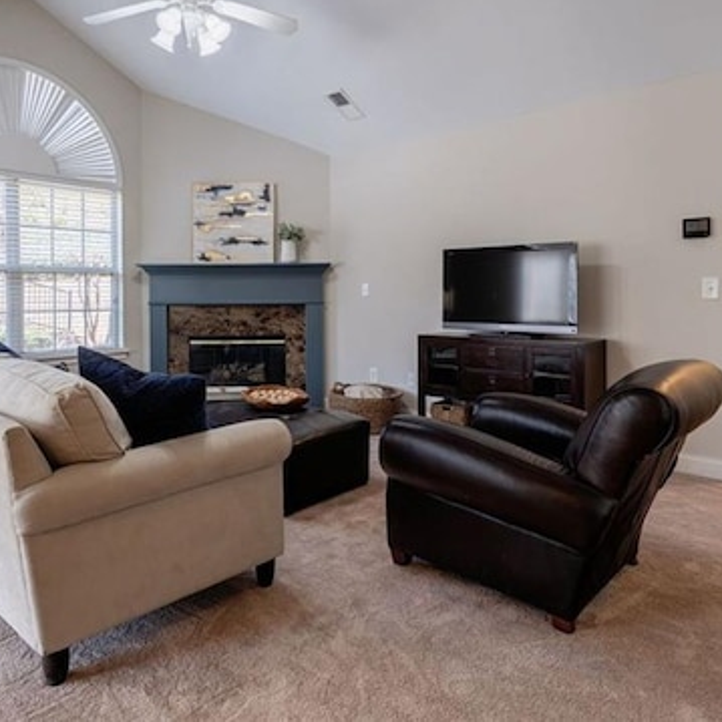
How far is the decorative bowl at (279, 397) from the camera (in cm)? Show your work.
Endpoints: (242, 397), (308, 400)
Real size ≈ 37.4 cm
Size in the image = √((308 − 242)² + (400 − 397)²) = 66 px
Focal length ≈ 580 px
Depth = focal length × real size / size in the image = 580 × 37.4 / 66 = 328.7 cm
